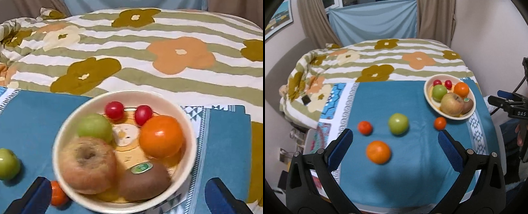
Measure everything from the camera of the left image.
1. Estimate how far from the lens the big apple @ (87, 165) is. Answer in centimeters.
19.9 centimeters
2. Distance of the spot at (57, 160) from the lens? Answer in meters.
0.249 meters
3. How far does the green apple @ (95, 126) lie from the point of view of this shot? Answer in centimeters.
25.9 centimeters
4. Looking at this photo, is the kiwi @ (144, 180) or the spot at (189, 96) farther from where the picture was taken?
the spot at (189, 96)
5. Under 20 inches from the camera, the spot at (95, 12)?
no
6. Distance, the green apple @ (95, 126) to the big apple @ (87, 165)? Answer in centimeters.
7.0 centimeters
